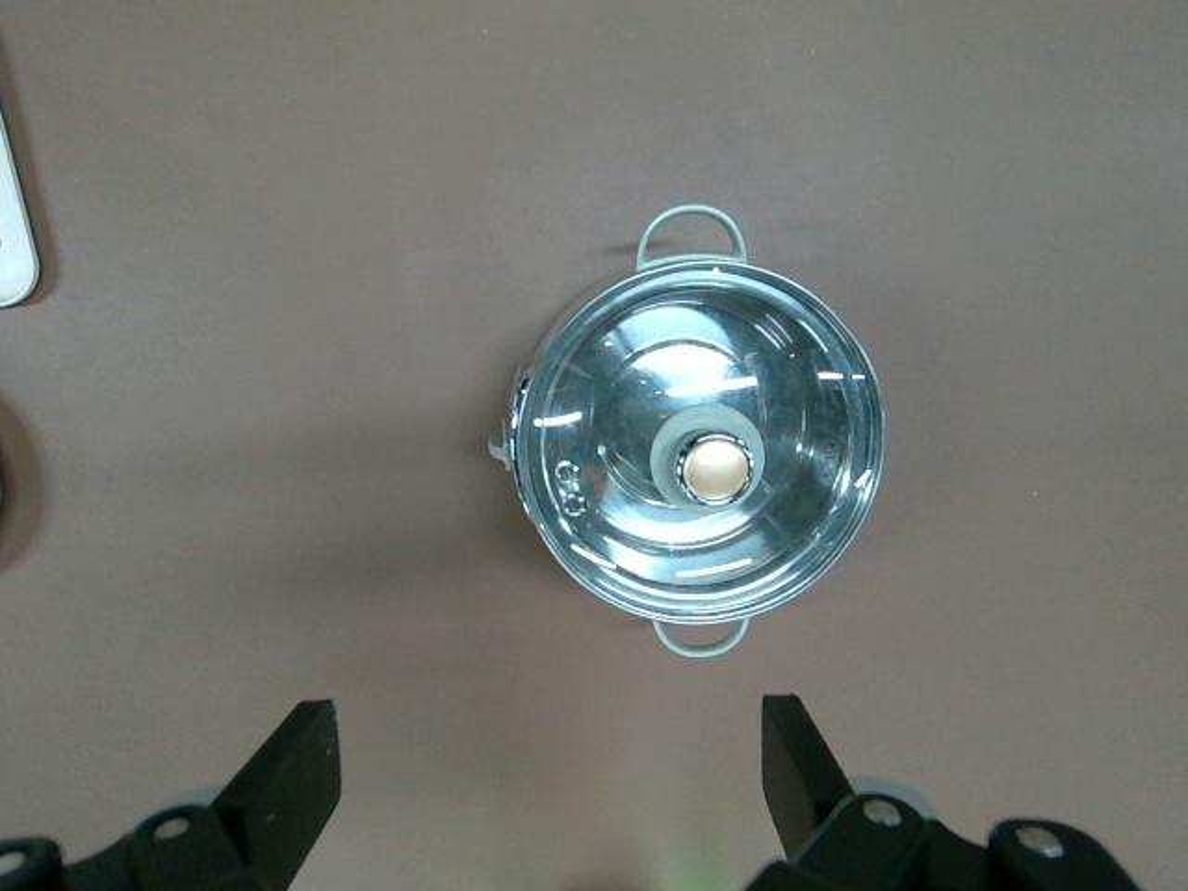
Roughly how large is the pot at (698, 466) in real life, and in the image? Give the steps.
Physical size ≈ 23.9 cm
Edges: (572, 574), (825, 305)
Size in pixels = sqrt((825 - 572)^2 + (574 - 305)^2) = 369 px
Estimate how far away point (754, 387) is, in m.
0.564
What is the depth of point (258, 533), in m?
0.606
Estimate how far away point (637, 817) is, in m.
0.665
